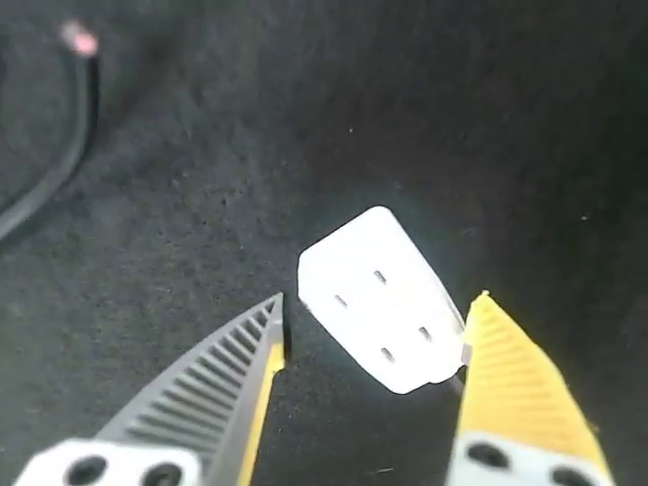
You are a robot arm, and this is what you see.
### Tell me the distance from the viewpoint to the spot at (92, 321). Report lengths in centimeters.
Approximately 14.6 centimetres

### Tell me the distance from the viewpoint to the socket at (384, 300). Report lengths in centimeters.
Approximately 11.5 centimetres

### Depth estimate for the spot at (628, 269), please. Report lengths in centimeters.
Approximately 13.4 centimetres

